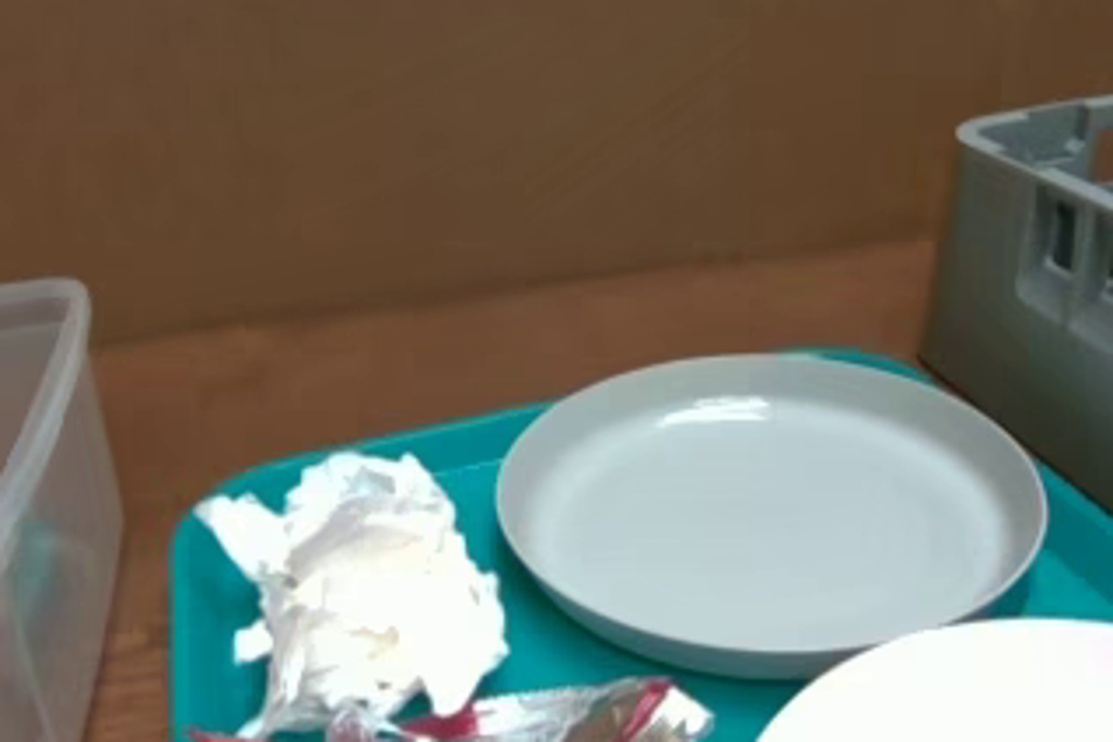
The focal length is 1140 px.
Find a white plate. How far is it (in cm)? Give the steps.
Pixel: (771, 509)
Endpoints: (506, 529), (1045, 503)
Apparent size = sqrt((1045 - 506)^2 + (529 - 503)^2) = 540 px
Physical size ≈ 18.4 cm
Distance = focal length * physical size / apparent size = 1140 * 18.4 / 540 = 38.8 cm
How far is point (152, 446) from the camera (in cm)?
50.9
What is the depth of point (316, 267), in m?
0.610
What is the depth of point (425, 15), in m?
0.557
